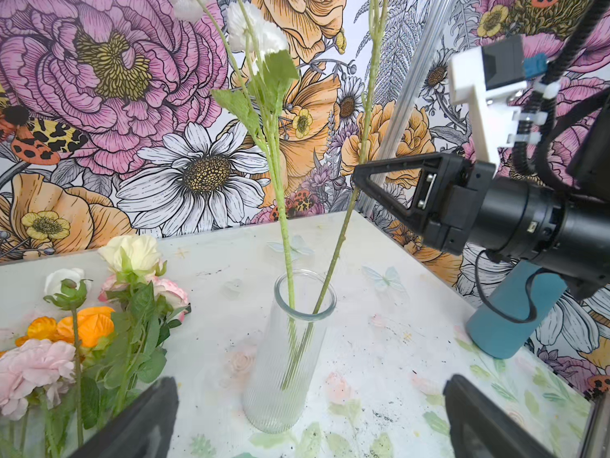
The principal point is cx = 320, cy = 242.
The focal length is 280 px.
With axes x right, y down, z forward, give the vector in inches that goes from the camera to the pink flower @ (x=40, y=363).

(-11.5, 5.1, 11.7)

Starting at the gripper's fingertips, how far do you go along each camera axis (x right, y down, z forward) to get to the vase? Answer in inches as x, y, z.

(-1.0, 2.6, 7.8)

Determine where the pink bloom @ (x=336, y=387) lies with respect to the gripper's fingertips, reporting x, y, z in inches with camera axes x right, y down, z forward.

(1.6, 6.8, 13.4)

